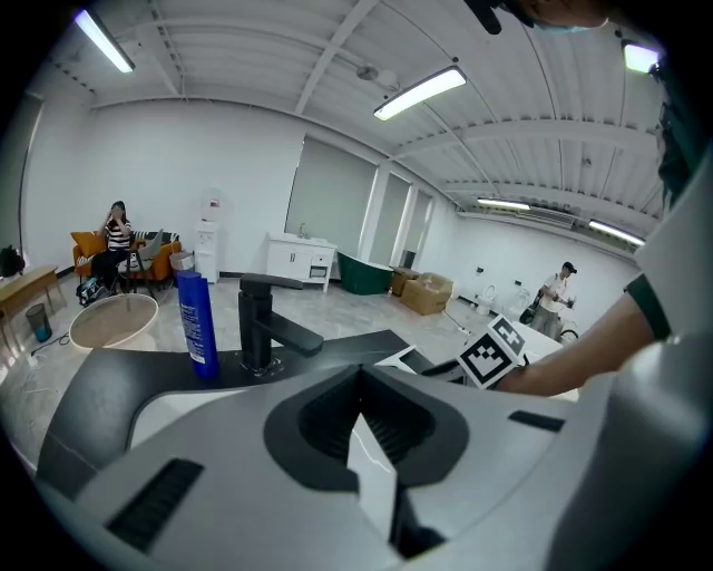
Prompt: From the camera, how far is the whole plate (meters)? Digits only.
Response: no whole plate in view

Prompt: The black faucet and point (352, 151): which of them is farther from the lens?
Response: point (352, 151)

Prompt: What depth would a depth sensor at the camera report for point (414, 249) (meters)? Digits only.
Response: 4.21

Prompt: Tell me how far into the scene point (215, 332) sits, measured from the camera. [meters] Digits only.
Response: 1.19

